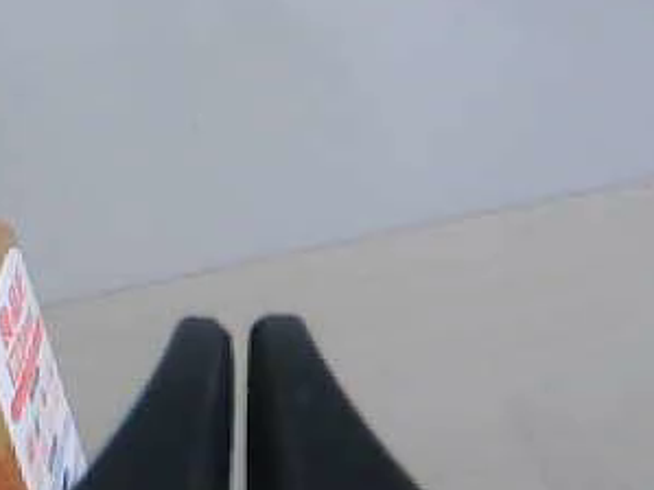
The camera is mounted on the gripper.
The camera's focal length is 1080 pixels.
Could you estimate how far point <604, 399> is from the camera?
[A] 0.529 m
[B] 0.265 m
[A]
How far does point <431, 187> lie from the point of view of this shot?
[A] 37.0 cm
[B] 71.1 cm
[B]
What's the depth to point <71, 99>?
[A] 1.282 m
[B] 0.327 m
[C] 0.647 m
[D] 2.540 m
[C]
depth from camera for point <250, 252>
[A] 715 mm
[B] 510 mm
[A]
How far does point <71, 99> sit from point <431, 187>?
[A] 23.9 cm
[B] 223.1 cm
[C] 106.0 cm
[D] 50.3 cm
[A]
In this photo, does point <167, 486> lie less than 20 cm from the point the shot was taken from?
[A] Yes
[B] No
[A]
